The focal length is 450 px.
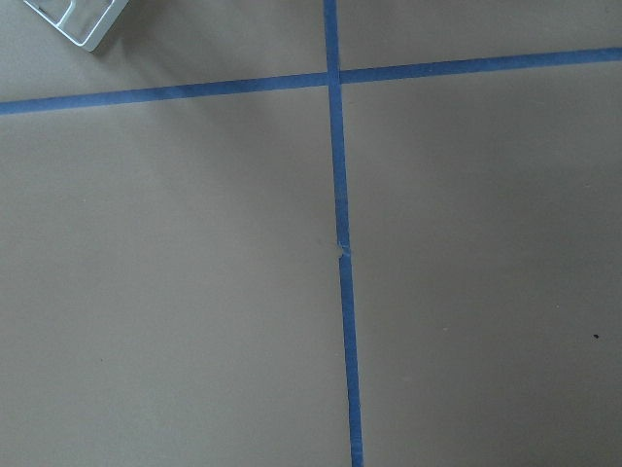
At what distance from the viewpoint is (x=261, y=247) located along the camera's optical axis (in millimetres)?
367

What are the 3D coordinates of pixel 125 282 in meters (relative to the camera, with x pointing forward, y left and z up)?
(0.378, 0.155, -0.039)

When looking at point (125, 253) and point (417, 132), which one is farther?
point (125, 253)

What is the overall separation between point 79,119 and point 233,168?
133mm

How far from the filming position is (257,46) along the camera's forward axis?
35.1cm

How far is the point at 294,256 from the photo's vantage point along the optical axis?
1.202ft

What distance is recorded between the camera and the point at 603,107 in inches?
13.34

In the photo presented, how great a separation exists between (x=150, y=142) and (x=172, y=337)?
6.36 inches

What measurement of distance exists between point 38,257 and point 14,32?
0.602 ft

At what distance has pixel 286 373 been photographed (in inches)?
14.83

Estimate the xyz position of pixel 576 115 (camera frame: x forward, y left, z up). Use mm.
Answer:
(341, -200, 91)

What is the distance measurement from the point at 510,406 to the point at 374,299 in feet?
0.46

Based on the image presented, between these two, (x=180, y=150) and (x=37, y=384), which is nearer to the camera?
(x=180, y=150)

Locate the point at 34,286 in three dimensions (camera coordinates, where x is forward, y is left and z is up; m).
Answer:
(0.384, 0.236, -0.043)

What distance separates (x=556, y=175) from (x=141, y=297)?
0.35 m

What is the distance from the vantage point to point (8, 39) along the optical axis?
0.36 metres

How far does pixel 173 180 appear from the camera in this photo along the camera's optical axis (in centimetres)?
36.6

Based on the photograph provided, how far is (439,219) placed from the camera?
13.99 inches

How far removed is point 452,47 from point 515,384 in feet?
0.89

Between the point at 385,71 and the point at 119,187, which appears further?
the point at 119,187

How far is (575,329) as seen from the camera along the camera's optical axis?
1.172 feet
